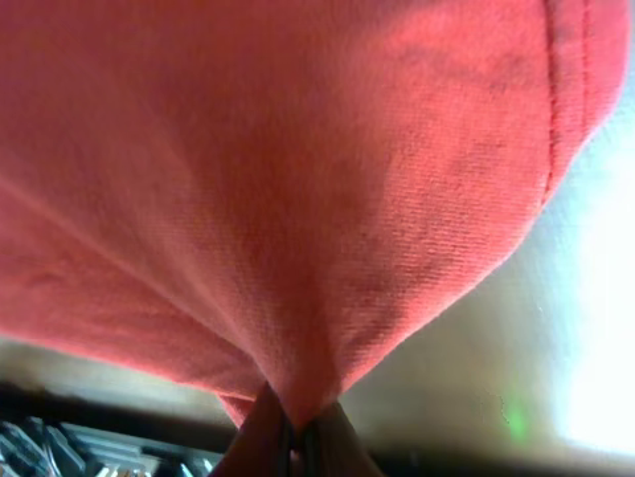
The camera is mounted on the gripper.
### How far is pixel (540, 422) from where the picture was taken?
8.4 in

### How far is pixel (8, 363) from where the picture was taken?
14.1 in

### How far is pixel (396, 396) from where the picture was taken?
9.2 in

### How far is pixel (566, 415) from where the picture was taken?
8.1 in

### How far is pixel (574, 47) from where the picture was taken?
4.6 in

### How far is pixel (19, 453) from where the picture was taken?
15.5 in

